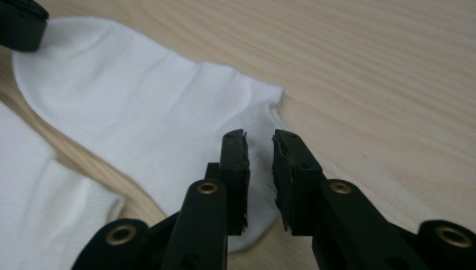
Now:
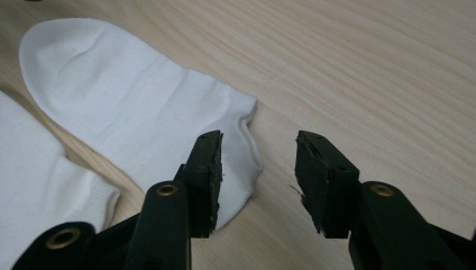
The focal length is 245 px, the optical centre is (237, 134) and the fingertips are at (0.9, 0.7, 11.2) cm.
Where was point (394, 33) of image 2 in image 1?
[418, 23]
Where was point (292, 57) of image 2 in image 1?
[314, 49]
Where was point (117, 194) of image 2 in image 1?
[120, 202]
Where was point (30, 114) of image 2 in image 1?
[19, 116]
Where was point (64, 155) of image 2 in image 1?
[56, 159]
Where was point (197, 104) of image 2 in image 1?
[215, 97]
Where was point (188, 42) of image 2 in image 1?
[200, 38]
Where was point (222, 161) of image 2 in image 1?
[250, 158]
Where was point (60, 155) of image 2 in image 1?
[50, 159]
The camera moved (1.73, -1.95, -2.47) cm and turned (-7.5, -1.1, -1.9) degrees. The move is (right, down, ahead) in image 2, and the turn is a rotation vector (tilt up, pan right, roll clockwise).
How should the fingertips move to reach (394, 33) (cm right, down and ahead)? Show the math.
Match in image 1: (418, 23)
Lens distortion: small
With the camera's turn undone = (418, 23) rotated by (7.5, 1.1, 1.9) degrees = (443, -14)
Shift in x = 443 − 394 = 49 px
Pixels from centre = 443 − 237 = 206 px
Depth = (focal length × move right − pixels from centre × move ahead) ÷ shift = (245 × 1.73 − 206 × (-2.47)) ÷ 49 = (423.85 − (-508.82)) ÷ 49 = 932.67 ÷ 49 = 19.0 cm
Right of the camera ≈ 12.3 cm
Down from the camera ≈ -8.0 cm
From the fingertips = (right, down, depth) − fingertips = (12.3, -8.0, 19.0) − (0.9, 0.7, 11.2) = (11.4, -8.7, 7.8) cm
Is that point where the fingertips would close? no
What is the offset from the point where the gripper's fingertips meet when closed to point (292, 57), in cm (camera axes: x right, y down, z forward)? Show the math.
Match in image 1: (314, 49)
Lens distortion: small
With the camera's turn undone = (314, 49) rotated by (7.5, 1.1, 1.9) degrees = (327, 13)
Shift in y = 13 − 57 = -44 px
Pixels from centre = 13 − 134 = -121 px
Depth = (focal length × move down − pixels from centre × move ahead) ÷ shift = (245 × (-1.95) − (-121) × (-2.47)) ÷ (-44) = (-477.75 − 298.87) ÷ (-44) = -776.62 ÷ (-44) = 17.7 cm
Right of the camera = (x − centre x) × depth ÷ focal length = (292 − 237) × 17.7 ÷ 245 = 4.0 cm
Down from the camera = (y − centre y) × depth ÷ focal length = (57 − 134) × 17.7 ÷ 245 = -5.6 cm
From the fingertips = (right, down, depth) − fingertips = (4.0, -5.6, 17.7) − (0.9, 0.7, 11.2) = (3.1, -6.3, 6.5) cm
Is that point where the fingertips would close? no
